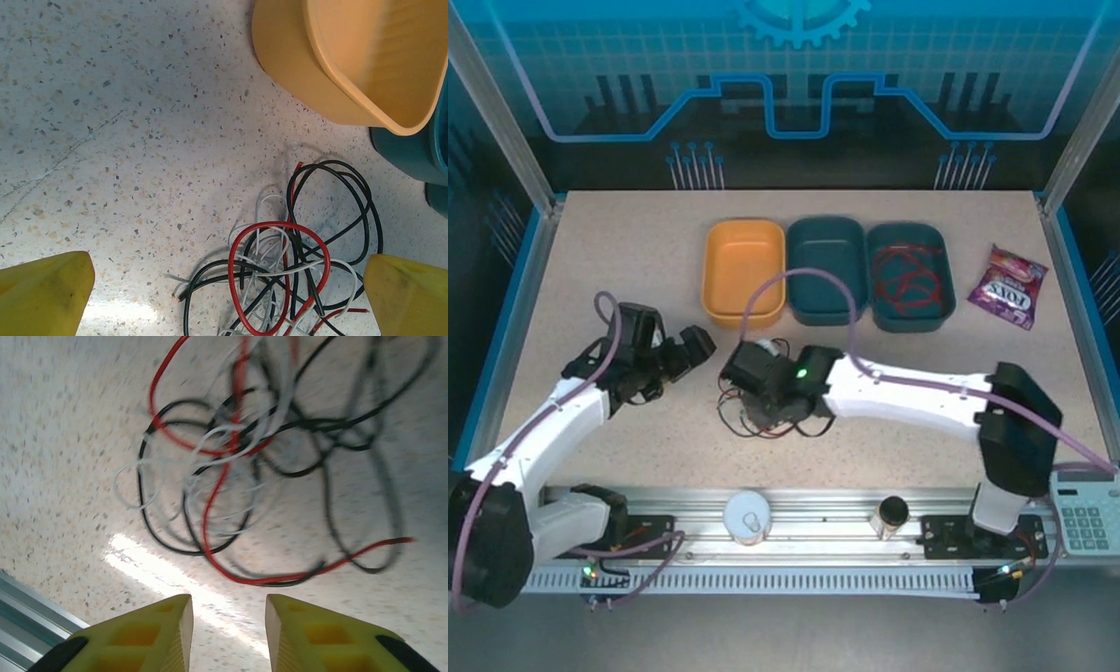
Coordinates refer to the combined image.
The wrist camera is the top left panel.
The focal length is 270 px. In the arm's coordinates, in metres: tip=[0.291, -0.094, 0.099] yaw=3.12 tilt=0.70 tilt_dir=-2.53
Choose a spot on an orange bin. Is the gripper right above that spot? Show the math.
Orange bin: at (364, 63)
Going straight down, the gripper lands at: (147, 213)
Error right in the picture ≈ 0.209 m
Error up in the picture ≈ 0.122 m
Picture right, in the arm's axes = (cos(yaw), sin(yaw)) = (cos(3.12), sin(3.12)) = (-1.000, 0.022)
Picture up, in the arm's axes = (-sin(yaw), cos(yaw)) = (-0.022, -1.000)
Move = error right × picture right + error up × picture up = 0.209 × (-1.000, 0.022) + 0.122 × (-0.022, -1.000) = (-0.212, -0.117) m
New position = tip + move = (0.291, -0.094) + (-0.212, -0.117) = (0.079, -0.211) m
Distance to move = √((-0.212)² + (-0.117)²) = 0.242 m
Lined up (within 0.02 m)? 0.242 ≥ 0.02, so no
